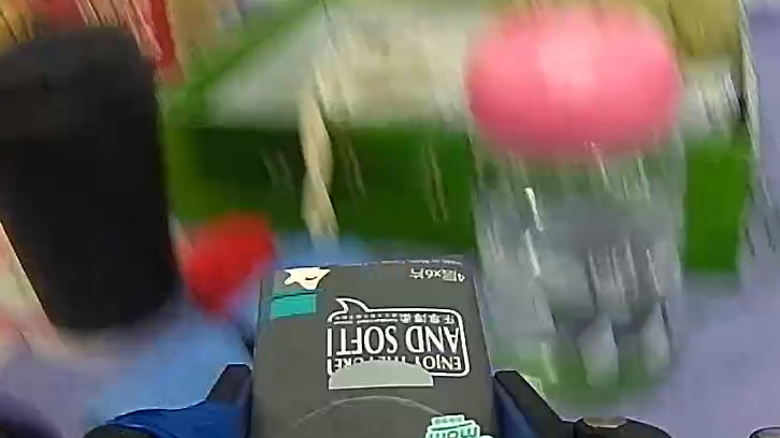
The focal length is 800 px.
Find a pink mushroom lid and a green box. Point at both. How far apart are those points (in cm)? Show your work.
Pink mushroom lid: at (559, 82), depth: about 21.9 cm
Green box: at (404, 179), depth: about 34.4 cm
Offset in the image plane: about 4.7 cm
Depth offset = 34.4 - 21.9 = 12.5 cm
Distance = sqrt(offset in the image plane^2 + depth offset^2) = sqrt(4.7^2 + 12.5^2) = 13.4 cm
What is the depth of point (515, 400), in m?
0.116
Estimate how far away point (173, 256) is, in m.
0.346
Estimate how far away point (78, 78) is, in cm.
27.9
